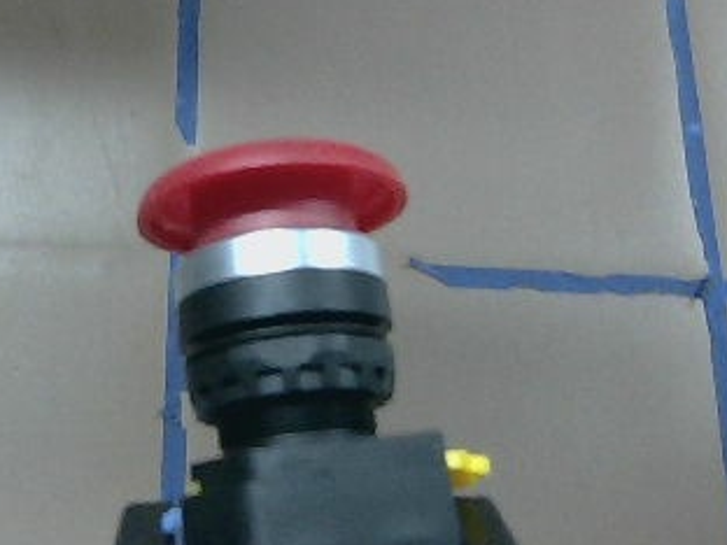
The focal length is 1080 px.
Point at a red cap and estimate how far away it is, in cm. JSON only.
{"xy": [283, 182], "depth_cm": 16.2}
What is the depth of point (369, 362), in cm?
15.0
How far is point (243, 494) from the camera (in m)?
0.14
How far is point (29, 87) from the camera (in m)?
0.49
